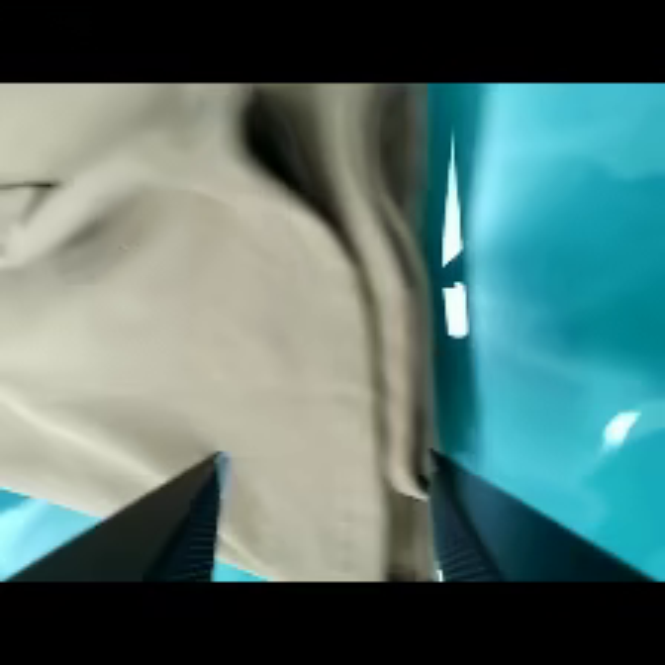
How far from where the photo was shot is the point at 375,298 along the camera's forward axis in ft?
0.624

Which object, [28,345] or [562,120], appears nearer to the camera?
[562,120]

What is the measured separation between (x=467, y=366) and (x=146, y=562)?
0.369 feet

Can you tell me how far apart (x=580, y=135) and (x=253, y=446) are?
5.75 inches

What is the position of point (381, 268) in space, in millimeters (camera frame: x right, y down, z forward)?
(25, -27, 185)

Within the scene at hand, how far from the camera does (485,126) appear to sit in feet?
0.518

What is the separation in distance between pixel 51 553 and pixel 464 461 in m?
0.133

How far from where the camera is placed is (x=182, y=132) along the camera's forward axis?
0.628 feet

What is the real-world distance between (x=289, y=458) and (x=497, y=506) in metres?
0.113

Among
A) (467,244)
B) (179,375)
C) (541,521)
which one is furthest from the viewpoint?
(179,375)

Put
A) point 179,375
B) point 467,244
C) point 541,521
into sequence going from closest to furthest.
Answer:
1. point 541,521
2. point 467,244
3. point 179,375

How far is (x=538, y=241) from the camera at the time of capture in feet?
0.541

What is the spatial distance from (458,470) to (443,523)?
0.046 feet

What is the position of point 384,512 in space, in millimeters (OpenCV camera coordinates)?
(32, 48, 230)

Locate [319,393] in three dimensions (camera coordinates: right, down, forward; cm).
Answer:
(1.0, 0.8, 21.8)

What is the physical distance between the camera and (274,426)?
23.5cm

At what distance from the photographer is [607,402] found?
0.576 feet

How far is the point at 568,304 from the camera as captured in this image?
6.64 inches

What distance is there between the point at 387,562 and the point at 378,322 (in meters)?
0.095

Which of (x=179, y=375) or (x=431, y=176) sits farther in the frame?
(x=179, y=375)

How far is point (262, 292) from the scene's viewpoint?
0.684 ft

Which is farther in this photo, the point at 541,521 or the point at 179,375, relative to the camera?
the point at 179,375

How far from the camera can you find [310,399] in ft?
0.724
